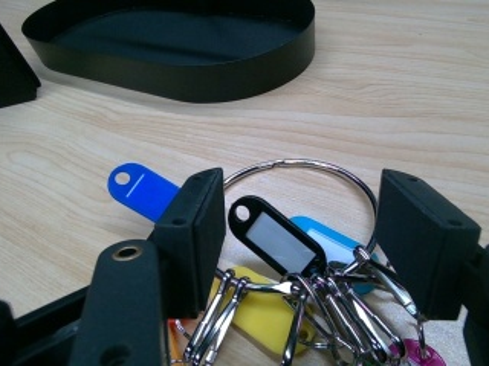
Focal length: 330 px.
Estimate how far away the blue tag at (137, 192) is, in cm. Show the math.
True span ≈ 1.9 cm
Edge pixels: (130, 206), (150, 171)
Span in pixels = sqrt((150 - 130)^2 + (206 - 171)^2) = 40 px
Distance from the camera = focal length * true span / span in pixels = 330 * 1.9 / 40 = 15.7 cm
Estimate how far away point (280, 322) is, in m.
0.124
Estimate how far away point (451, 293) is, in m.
0.076
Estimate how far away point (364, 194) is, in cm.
17.1
